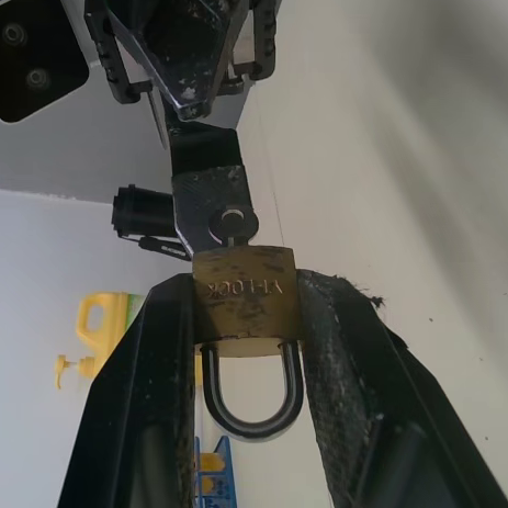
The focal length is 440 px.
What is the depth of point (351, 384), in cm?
6.5
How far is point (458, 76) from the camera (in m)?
0.231
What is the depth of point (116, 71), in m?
0.138
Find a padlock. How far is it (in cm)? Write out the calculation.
Pixel: (248, 309)
Opposite edges: (247, 246), (250, 439)
Span in pixels = sqrt((250 - 247)^2 + (439 - 246)^2) = 193 px
True span: about 4.3 cm
Depth = focal length * true span / span in pixels = 440 * 4.3 / 193 = 9.8 cm
